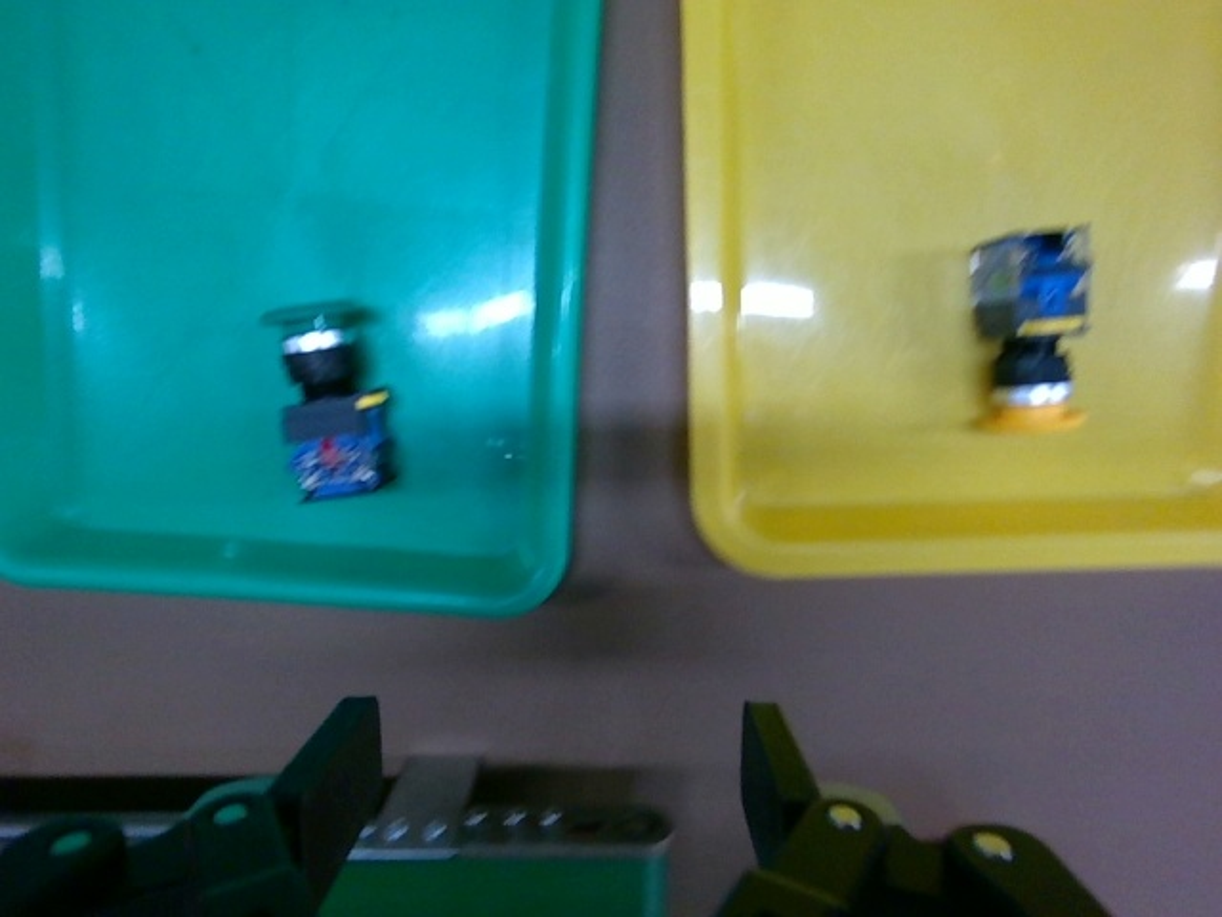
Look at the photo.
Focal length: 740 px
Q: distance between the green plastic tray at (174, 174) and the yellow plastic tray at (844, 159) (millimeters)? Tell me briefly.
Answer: That's roughly 281mm.
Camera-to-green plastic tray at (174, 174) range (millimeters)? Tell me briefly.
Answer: The depth is 309mm.
